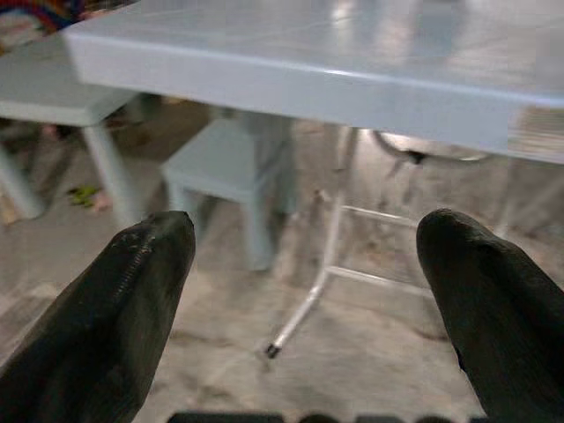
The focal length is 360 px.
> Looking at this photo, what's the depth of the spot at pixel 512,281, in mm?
Roughly 65 millimeters from the viewpoint.
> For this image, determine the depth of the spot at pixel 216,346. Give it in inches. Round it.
It's about 35 inches away.
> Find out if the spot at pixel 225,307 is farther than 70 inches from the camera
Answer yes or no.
no
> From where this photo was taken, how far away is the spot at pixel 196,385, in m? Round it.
Depth: 0.84 meters.
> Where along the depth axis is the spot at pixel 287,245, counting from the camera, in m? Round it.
Estimated at 1.06 meters.
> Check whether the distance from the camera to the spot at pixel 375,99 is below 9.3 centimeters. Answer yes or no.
no
